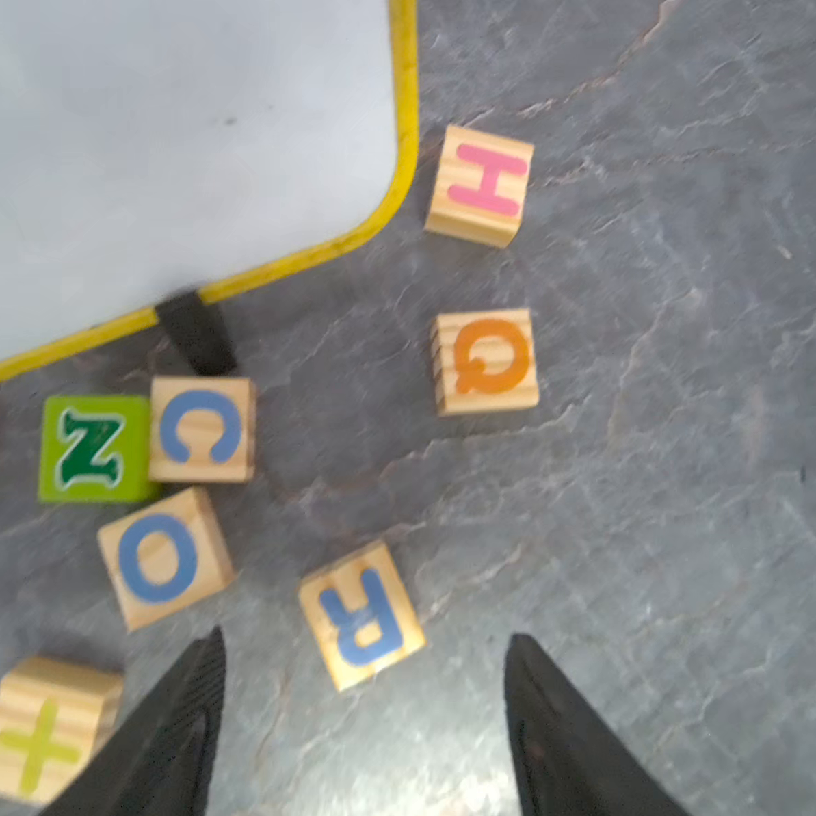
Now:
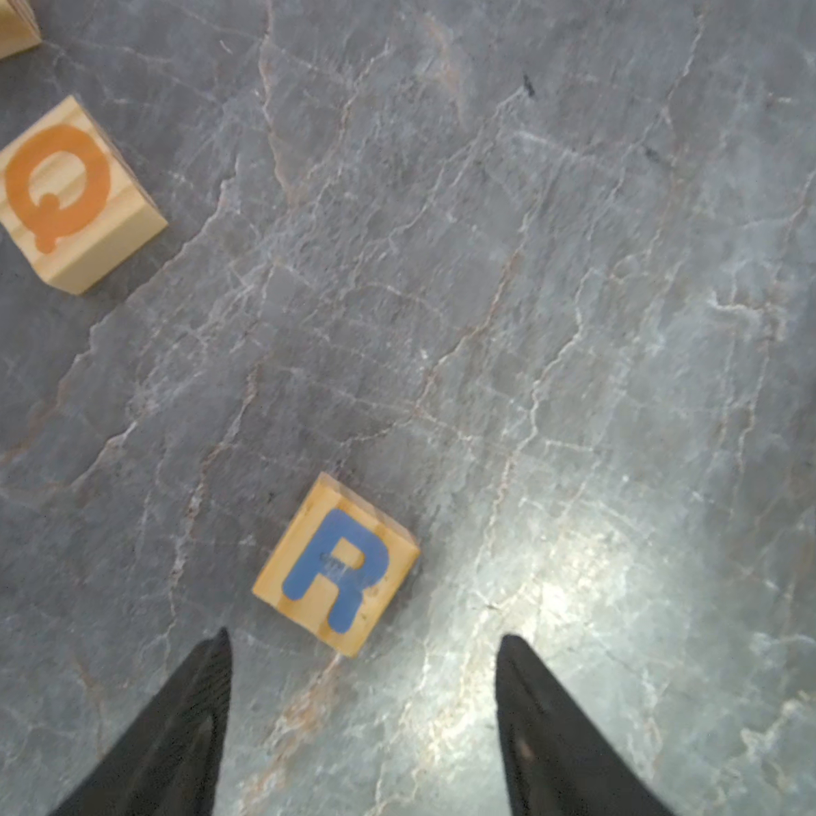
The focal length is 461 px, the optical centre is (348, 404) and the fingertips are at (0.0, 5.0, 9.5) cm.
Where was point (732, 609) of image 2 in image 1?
out of view
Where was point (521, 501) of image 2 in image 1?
[667, 764]
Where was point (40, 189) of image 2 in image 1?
[477, 351]
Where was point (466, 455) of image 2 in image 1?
[643, 704]
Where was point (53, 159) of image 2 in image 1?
[496, 339]
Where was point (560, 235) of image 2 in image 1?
[780, 587]
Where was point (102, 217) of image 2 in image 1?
[506, 395]
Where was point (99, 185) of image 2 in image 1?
[516, 374]
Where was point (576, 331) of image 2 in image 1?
[762, 663]
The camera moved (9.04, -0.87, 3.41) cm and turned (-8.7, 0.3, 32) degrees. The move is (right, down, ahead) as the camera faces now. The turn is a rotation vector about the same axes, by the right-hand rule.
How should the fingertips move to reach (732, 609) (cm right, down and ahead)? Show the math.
Match in image 1: out of view, so can't triangulate
Depth by eye ≈ 12.3 cm
Right of the camera ≈ 10.3 cm
Down from the camera ≈ 5.2 cm
From the fingertips = (right, down, depth) − fingertips = (10.3, 5.2, 12.3) − (0.0, 5.0, 9.5) = (10.3, 0.2, 2.8) cm
Between the fingers? no
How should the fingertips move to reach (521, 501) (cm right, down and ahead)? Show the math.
Match in image 1: (667, 764)
Lens distortion: small
With the camera's turn undone = (667, 764) rotated by (8.7, -0.3, -32) degrees = (756, 467)
Disparity in x = 756 − 521 = 235 px
Pixels from centre = 756 − 348 = 408 px
Depth = (focal length × move right − pixels from centre × move ahead) / disparity = (461 × 9.04 − 408 × 3.41) / 235 = (4167.44 − 1391.28) / 235 = 2776.16 / 235 = 11.8 cm
Right of the camera ≈ 4.4 cm
Down from the camera ≈ 2.3 cm
From the fingertips = (right, down, depth) − fingertips = (4.4, 2.3, 11.8) − (0.0, 5.0, 9.5) = (4.4, -2.7, 2.3) cm
Between the fingers? no
